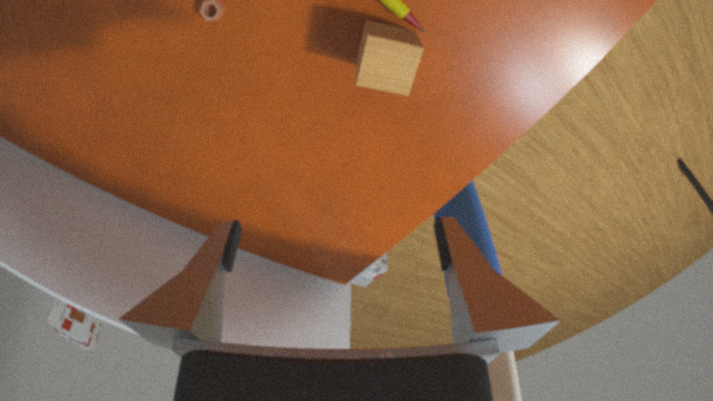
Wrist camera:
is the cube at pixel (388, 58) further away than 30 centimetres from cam Nope
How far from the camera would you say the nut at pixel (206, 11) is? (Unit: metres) 0.200
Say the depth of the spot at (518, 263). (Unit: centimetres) 206.2
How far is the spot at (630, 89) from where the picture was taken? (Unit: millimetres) 1078
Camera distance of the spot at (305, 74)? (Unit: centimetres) 24.7
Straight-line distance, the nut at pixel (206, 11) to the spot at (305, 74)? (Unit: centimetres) 9.4
